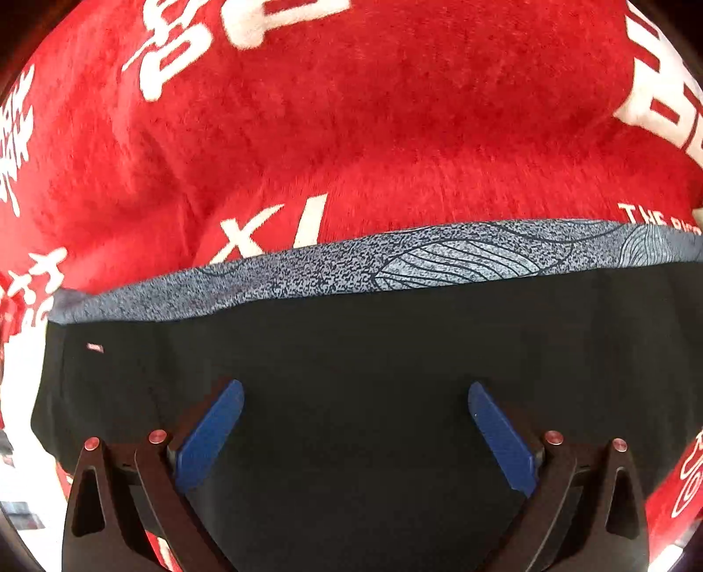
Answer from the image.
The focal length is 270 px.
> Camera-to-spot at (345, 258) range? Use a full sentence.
The camera sees the spot at (345, 258) at a depth of 14.5cm.
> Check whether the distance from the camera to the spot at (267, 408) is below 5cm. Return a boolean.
false
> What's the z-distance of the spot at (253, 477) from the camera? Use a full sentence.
Measured from the camera, the spot at (253, 477) is 11.2cm away.
